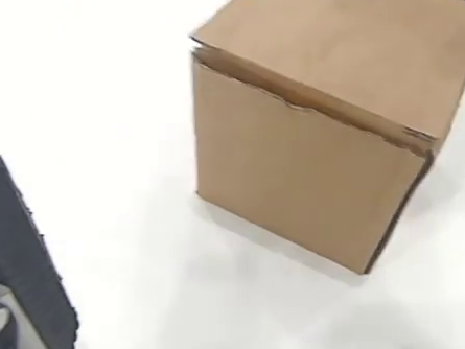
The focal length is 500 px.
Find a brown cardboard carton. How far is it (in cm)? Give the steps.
Location: (331, 75)
Edges: (195, 33), (438, 148)
Apparent size = sqrt((438 - 195)**2 + (148 - 33)**2) = 269 px
Physical size ~ 8.0 cm
Distance from the camera = focal length * physical size / apparent size = 500 * 8.0 / 269 = 14.9 cm
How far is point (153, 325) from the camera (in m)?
0.189
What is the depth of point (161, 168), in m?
0.232
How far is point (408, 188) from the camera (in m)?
0.156
